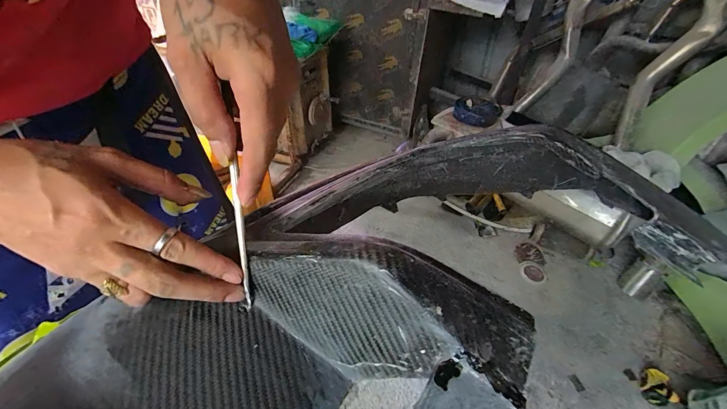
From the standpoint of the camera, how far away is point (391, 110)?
199.1cm

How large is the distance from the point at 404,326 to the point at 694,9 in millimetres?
2558

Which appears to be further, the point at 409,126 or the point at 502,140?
the point at 409,126

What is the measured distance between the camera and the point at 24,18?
0.661 ft

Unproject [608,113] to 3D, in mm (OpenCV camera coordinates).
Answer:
(1209, -452, 1596)

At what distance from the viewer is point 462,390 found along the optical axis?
6.69 inches

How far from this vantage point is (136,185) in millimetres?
226

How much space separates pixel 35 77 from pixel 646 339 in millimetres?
1524

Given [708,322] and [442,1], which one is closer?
[708,322]

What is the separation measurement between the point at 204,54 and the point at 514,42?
92.30 inches

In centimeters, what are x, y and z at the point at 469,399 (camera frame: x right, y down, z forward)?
(5.5, 10.1, 16.7)

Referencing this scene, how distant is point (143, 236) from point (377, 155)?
1907 millimetres

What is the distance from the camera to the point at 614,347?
105.1 centimetres

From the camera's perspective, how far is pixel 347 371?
0.708 feet

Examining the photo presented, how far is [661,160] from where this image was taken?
3.762ft

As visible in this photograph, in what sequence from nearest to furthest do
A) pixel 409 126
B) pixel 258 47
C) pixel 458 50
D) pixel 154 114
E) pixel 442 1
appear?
pixel 258 47 → pixel 154 114 → pixel 442 1 → pixel 409 126 → pixel 458 50

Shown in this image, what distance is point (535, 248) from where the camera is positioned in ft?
4.468

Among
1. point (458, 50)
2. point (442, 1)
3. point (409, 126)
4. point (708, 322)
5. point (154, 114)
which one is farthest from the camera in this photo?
point (458, 50)

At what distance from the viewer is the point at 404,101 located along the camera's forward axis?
1921mm

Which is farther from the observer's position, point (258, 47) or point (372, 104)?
point (372, 104)

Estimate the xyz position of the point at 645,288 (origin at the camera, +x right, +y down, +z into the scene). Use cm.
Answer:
(109.9, 32.5, 125.7)

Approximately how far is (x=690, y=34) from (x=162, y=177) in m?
2.292

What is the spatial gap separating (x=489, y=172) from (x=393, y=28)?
1520mm
